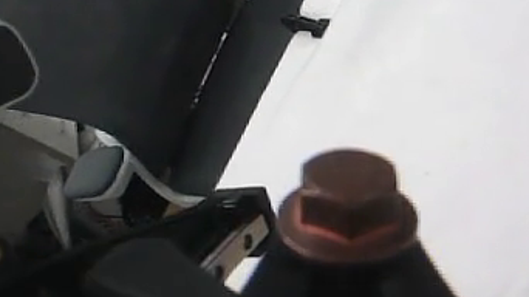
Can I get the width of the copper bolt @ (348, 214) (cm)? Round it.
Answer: 2 cm
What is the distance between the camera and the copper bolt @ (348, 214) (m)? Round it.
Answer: 0.10 m
